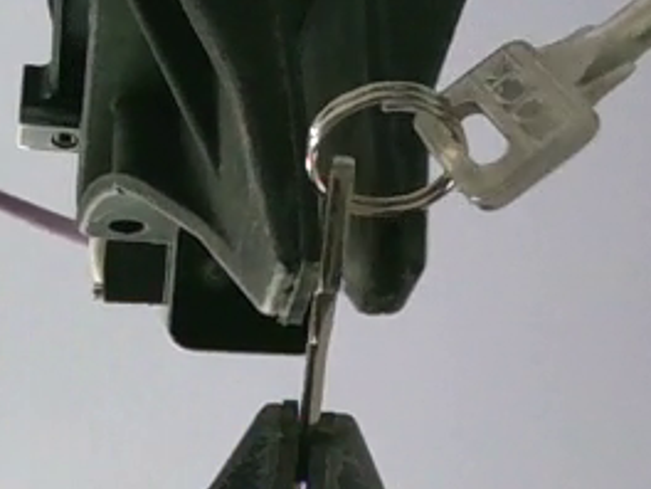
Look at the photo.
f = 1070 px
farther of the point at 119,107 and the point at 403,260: the point at 119,107
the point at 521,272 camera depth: 30.7in
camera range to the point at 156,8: 7.1in
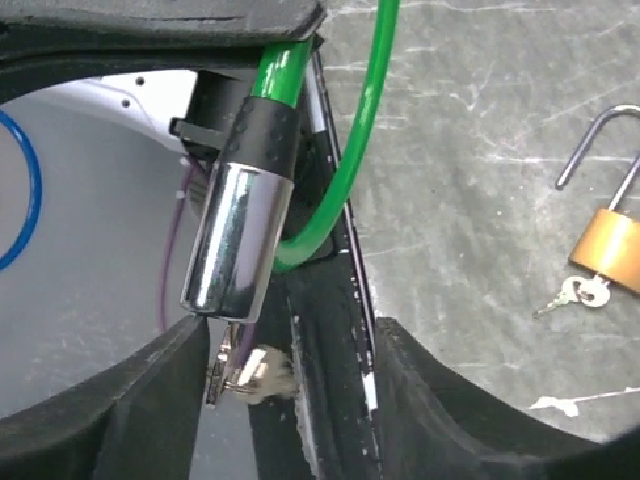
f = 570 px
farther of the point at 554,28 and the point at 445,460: the point at 554,28
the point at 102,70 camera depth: 6.4in
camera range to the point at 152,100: 15.5in
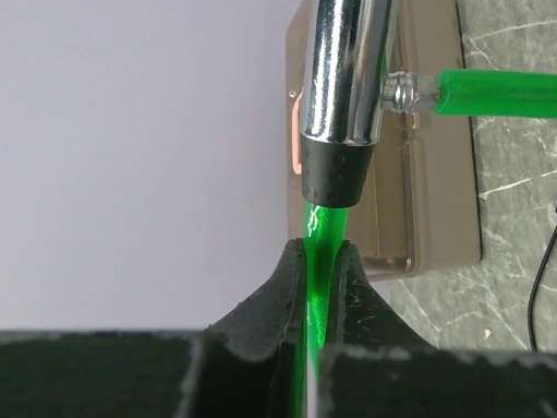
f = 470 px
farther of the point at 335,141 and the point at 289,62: the point at 289,62
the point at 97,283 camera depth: 29.0in
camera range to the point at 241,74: 33.1in
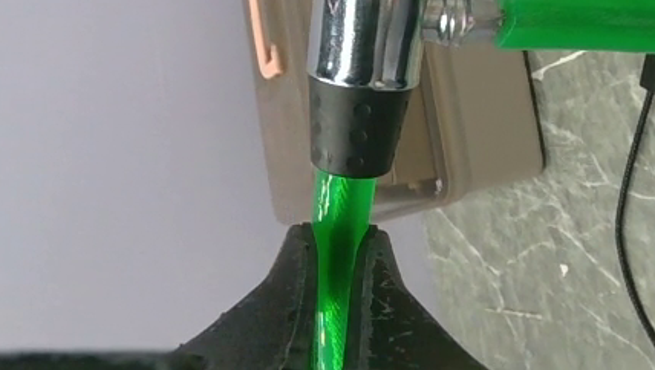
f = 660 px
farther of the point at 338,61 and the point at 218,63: the point at 218,63
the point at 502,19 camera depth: 4.6in
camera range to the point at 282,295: 4.0in
